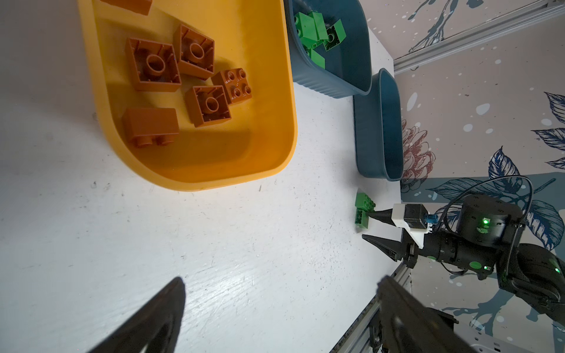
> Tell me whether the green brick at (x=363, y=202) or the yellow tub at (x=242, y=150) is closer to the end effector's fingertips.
the yellow tub
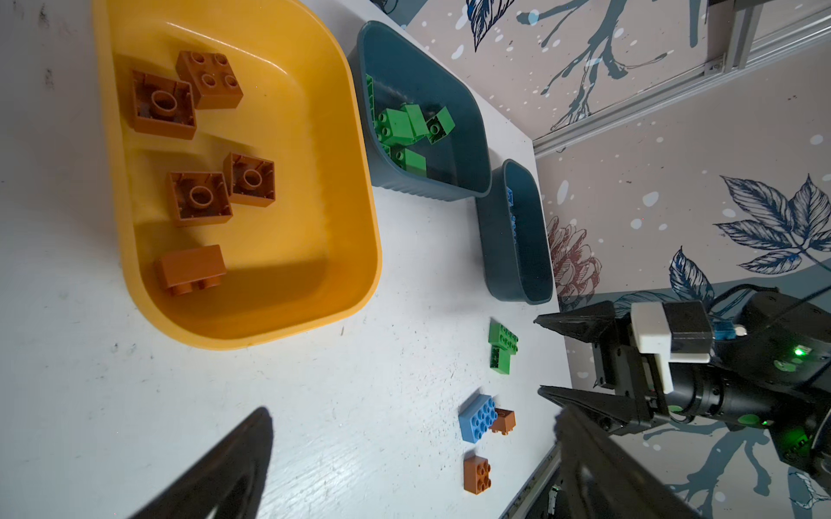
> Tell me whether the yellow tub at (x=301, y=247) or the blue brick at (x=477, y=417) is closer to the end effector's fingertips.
the yellow tub
